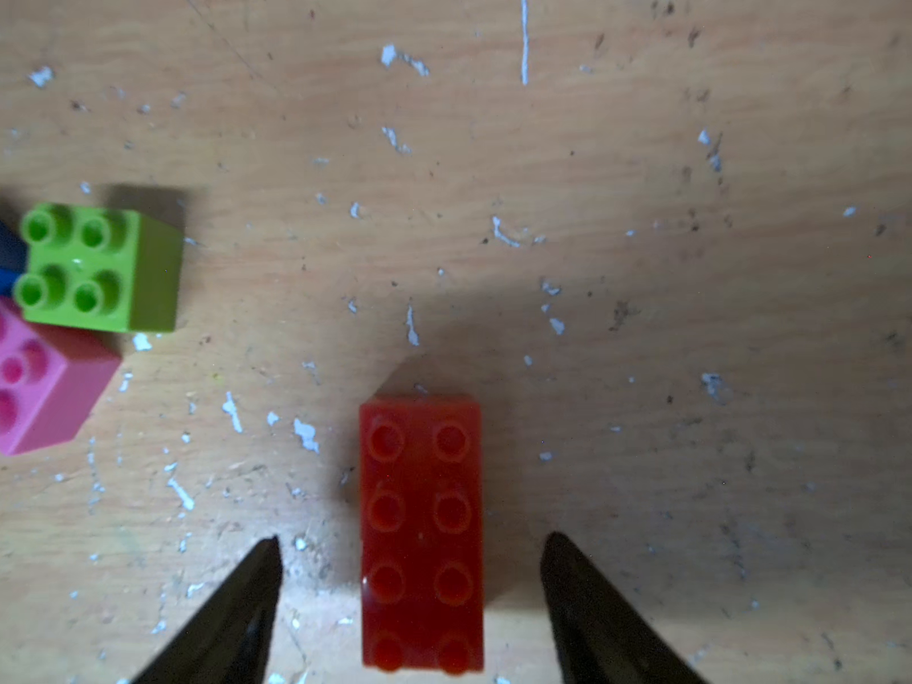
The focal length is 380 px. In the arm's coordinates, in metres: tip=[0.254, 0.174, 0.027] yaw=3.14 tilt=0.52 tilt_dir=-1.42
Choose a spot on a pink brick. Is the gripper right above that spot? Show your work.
Pink brick: pixel (20, 378)
Spot straight below the gripper: (402, 557)
Error right in the image ≈ -0.106 m
Error up in the image ≈ 0.040 m
Image right, in the arm's axes = (cos(yaw), sin(yaw)) = (cos(3.14), sin(3.14)) = (-1.000, 0.002)
Image up, in the arm's axes = (-sin(yaw), cos(yaw)) = (-0.002, -1.000)
Move = error right · image right + error up · image up = -0.106 · (-1.000, 0.002) + 0.040 · (-0.002, -1.000) = (0.106, -0.040) m
New position = tip + move = (0.254, 0.174) + (0.106, -0.040) = (0.360, 0.134) m
Length of the move = √(0.106² + (-0.040)²) = 0.113 m
Lined up (within 0.02 m)? 0.113 ≥ 0.02, so no
